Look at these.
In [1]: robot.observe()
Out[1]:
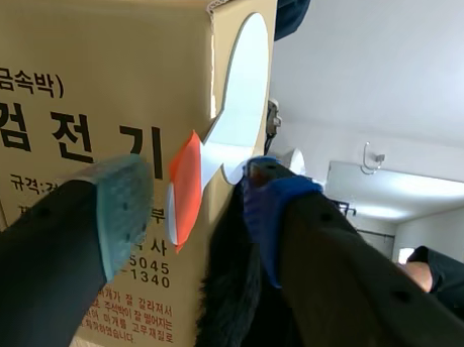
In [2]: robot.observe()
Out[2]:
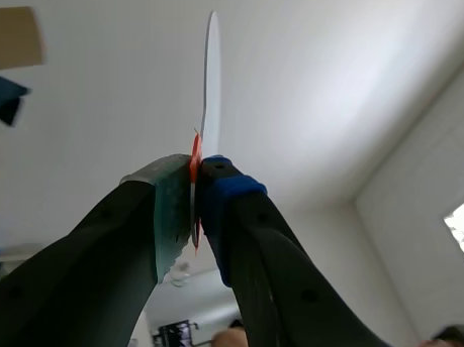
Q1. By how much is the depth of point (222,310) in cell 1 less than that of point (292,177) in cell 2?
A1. 192.3 centimetres

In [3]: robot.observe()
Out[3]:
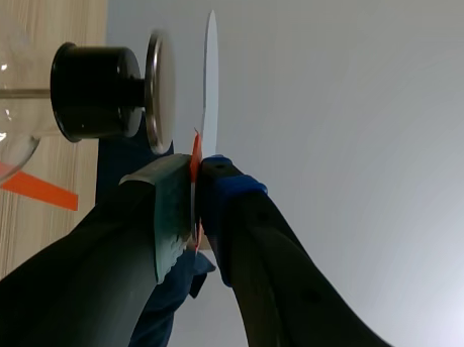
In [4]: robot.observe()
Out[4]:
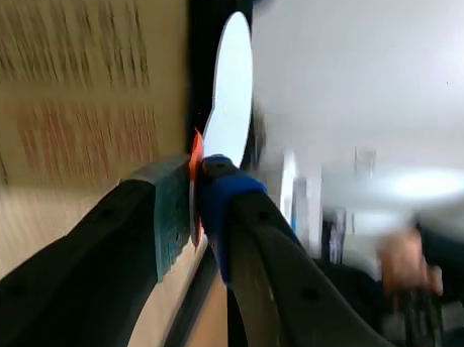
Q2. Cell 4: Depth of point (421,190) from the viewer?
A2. 246.3 centimetres

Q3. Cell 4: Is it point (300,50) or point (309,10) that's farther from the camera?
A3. Point (300,50)

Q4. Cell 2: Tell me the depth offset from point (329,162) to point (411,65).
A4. -56.6 centimetres

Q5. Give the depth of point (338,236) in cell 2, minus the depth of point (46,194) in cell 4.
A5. 238.7 centimetres

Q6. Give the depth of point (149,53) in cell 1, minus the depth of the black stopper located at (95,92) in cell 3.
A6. -2.5 centimetres

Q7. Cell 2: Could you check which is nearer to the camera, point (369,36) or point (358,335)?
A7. Point (358,335)

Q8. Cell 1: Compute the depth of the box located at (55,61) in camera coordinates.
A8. 13.2 centimetres

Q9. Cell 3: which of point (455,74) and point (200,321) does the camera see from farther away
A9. Point (200,321)

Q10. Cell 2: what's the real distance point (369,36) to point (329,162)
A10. 84.7 centimetres

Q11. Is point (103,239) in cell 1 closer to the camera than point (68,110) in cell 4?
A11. Yes

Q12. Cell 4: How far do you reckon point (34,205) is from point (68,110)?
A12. 8.0 centimetres

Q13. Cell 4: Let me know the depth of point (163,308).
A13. 41.9 centimetres

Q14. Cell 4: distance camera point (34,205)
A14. 21.9 centimetres

